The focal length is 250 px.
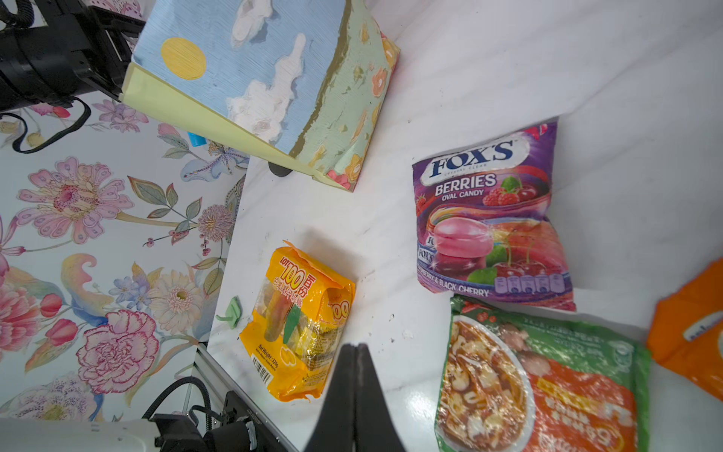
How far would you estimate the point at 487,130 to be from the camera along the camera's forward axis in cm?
26.1

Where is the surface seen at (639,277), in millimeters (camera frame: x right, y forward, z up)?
(192, 168, -39)

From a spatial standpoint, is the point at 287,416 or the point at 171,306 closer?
the point at 287,416

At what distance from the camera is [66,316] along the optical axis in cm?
48.0

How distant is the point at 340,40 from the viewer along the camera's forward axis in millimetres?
255

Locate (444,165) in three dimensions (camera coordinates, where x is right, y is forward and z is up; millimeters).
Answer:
(90, 246, 44)

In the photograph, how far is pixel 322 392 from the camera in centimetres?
32.5

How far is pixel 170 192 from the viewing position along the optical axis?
600mm

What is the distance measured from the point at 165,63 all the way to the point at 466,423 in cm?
36.4

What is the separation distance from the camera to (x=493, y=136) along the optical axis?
255mm

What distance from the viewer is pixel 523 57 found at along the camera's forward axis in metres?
0.25

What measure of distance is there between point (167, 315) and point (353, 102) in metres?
0.63

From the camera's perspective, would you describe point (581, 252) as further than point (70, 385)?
No

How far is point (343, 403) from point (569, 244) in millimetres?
218

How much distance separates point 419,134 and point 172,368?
72.9 centimetres

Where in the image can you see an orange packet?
[692, 340]

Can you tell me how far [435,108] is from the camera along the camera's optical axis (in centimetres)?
31.1

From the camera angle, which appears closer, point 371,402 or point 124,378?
point 371,402
